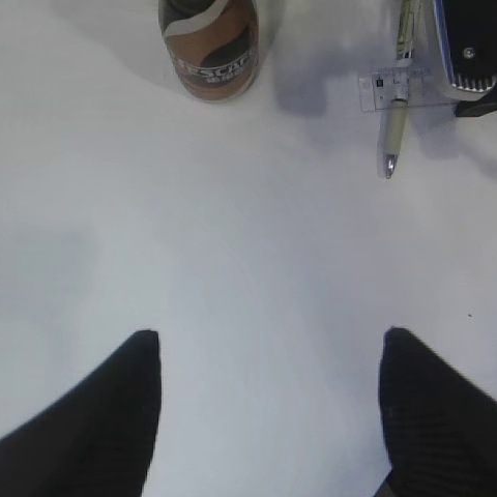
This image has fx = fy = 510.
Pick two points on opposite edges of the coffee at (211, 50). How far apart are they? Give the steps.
Physical span ~ 5.6 cm
Edges: (168, 50), (259, 50)
Apparent span = 259 - 168 = 91 px
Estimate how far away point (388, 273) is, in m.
0.356
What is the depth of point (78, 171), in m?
0.359
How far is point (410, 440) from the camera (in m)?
0.100
